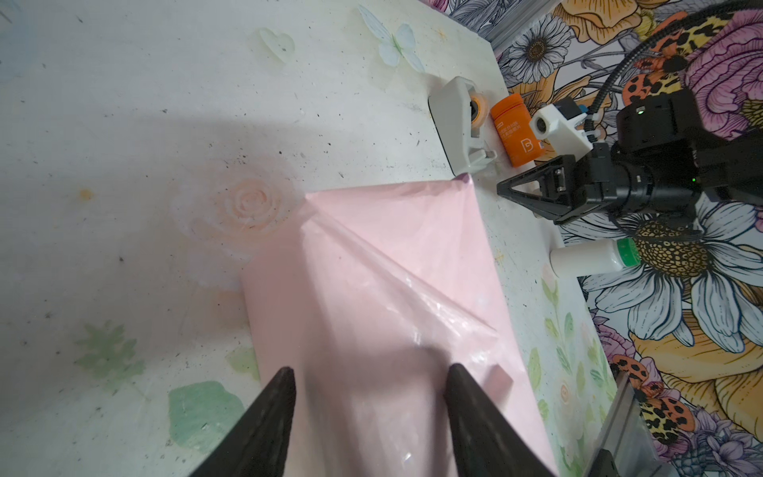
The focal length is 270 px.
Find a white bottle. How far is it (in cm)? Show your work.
Pixel: (605, 255)
Opposite edges: (592, 241), (597, 273)
Span in pixels = √((597 − 592)² + (273 − 241)²) = 32 px
True span ≈ 4.9 cm
Distance = focal length × true span ÷ span in pixels = 270 × 4.9 ÷ 32 = 41.3 cm
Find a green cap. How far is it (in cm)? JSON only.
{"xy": [626, 245], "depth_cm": 40.4}
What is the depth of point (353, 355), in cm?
7.9
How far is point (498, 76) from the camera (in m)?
0.572
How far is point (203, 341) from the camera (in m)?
0.163
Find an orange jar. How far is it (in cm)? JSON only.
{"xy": [510, 113], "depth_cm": 45.6}
